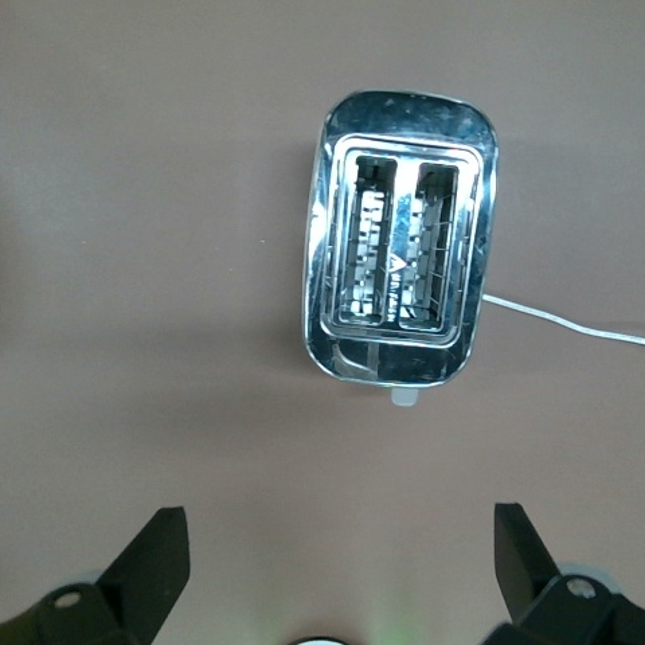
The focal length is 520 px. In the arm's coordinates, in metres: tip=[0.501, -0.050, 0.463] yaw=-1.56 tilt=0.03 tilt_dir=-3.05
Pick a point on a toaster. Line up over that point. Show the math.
Toaster: pixel (399, 277)
Where the gripper would land: (358, 347)
Error right in the image: about 0.035 m
Error up in the image: about 0.059 m
Image right, in the arm's axes = (cos(yaw), sin(yaw)) = (cos(-1.56), sin(-1.56)) = (0.011, -1.000)
Image up, in the arm's axes = (-sin(yaw), cos(yaw)) = (1.000, 0.011)
Move = error right * image right + error up * image up = 0.035 * (0.011, -1.000) + 0.059 * (1.000, 0.011) = (0.059, -0.034) m
New position = tip + move = (0.501, -0.050) + (0.059, -0.034) = (0.560, -0.084) m
Length of the move = sqrt(0.059^2 + (-0.034)^2) = 0.068 m
Lined up before the move (within 0.02 m)? 0.068 >= 0.02, so no
